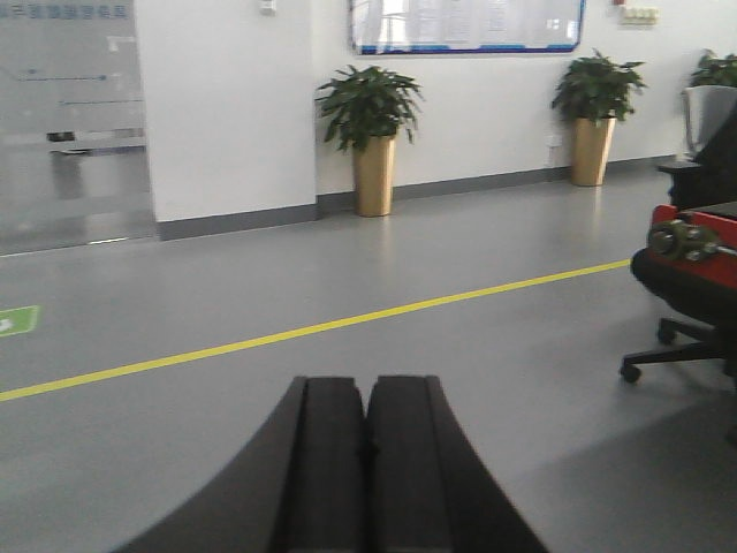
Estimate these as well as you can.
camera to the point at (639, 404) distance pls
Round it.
1.71 m
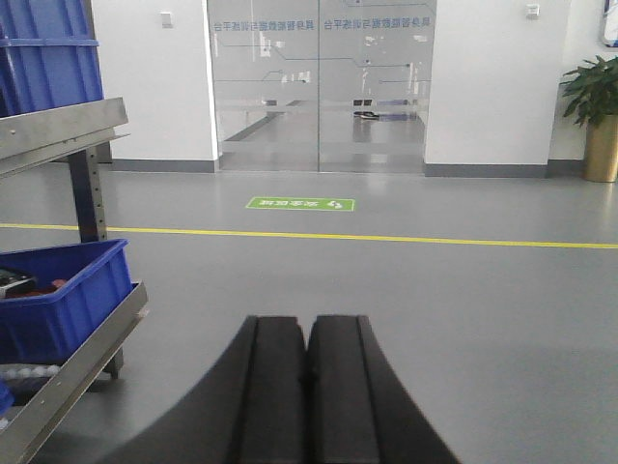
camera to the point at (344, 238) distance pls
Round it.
2.65 m
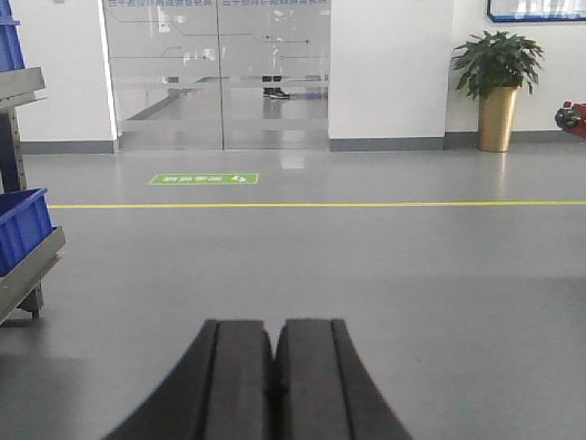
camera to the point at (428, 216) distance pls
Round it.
2.98 m
